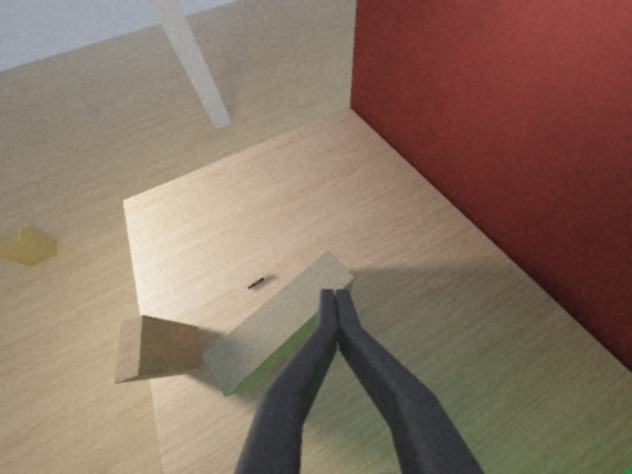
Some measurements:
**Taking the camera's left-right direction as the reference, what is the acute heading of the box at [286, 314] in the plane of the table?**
41 degrees

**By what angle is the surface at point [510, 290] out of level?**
0 degrees

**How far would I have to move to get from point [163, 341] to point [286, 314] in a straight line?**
19.8 centimeters

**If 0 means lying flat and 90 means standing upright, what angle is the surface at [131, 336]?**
0 degrees

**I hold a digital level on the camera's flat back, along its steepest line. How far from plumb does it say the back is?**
62 degrees

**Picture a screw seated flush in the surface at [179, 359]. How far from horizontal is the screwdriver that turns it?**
0 degrees

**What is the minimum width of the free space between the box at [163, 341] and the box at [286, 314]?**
6.0 centimeters

